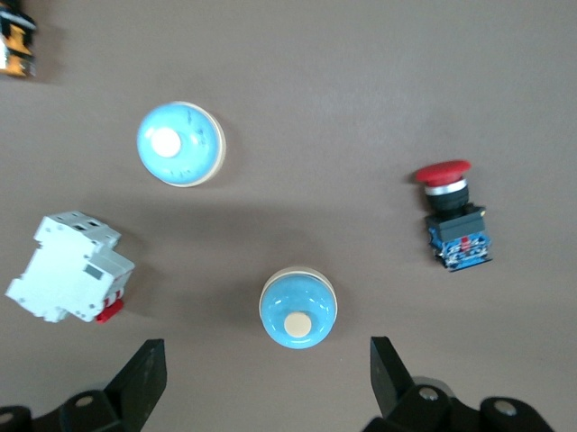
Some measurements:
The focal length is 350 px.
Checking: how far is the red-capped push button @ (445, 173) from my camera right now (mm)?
243 millimeters
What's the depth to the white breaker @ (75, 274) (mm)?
260 millimeters
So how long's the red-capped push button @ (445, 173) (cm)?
3.6 centimeters
